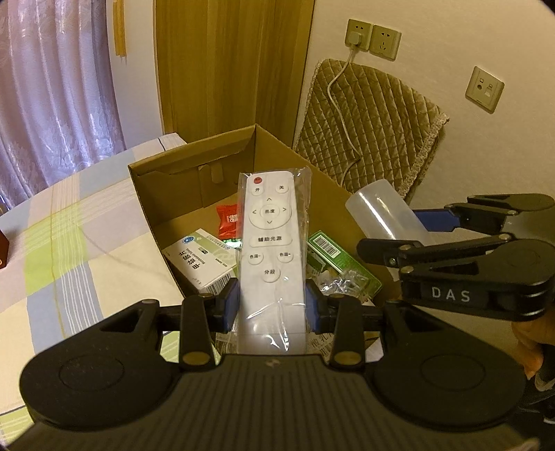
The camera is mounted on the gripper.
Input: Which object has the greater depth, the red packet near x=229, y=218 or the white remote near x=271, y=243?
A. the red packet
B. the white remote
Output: A. the red packet
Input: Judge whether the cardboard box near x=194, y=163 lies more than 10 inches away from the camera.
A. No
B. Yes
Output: B. Yes
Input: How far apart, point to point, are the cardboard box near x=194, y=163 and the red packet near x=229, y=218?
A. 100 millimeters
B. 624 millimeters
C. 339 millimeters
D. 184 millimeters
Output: A. 100 millimeters
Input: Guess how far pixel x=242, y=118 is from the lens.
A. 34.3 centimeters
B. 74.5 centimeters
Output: B. 74.5 centimeters
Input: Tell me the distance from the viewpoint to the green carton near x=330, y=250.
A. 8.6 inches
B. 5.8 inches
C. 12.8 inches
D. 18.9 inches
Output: C. 12.8 inches
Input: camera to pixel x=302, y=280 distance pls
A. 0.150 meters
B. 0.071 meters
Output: A. 0.150 meters
